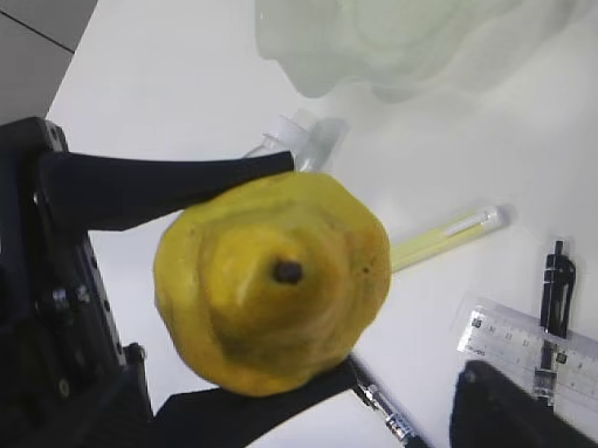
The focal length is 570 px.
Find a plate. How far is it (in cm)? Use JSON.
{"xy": [390, 42], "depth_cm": 43.7}
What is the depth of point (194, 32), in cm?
60.1
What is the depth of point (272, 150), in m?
0.442
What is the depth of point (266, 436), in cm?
43.4
